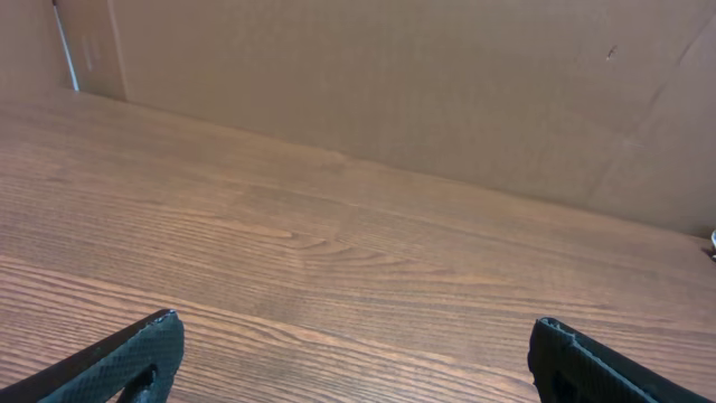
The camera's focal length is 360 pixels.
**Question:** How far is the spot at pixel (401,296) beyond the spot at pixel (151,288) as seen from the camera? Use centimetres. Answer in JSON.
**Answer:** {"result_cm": 5.6}

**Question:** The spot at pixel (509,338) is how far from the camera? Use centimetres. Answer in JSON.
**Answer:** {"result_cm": 33.5}

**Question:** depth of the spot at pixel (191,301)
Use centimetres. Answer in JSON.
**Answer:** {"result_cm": 29.6}

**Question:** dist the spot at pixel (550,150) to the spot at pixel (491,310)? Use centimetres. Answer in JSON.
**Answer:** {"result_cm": 34.2}

